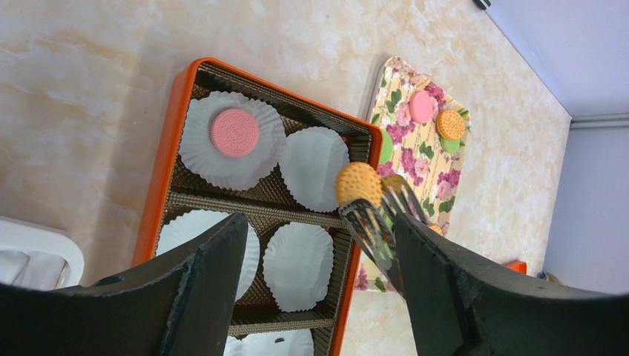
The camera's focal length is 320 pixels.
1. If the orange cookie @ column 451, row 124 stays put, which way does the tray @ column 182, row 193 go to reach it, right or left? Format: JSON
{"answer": "right"}
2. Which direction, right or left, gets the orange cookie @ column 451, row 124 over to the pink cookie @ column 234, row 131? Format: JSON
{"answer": "left"}
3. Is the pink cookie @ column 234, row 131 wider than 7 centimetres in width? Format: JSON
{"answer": false}
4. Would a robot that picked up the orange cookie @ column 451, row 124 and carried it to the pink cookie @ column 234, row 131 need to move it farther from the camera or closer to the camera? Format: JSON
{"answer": "closer"}
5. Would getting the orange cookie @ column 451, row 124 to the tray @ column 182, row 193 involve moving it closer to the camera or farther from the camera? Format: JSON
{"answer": "closer"}
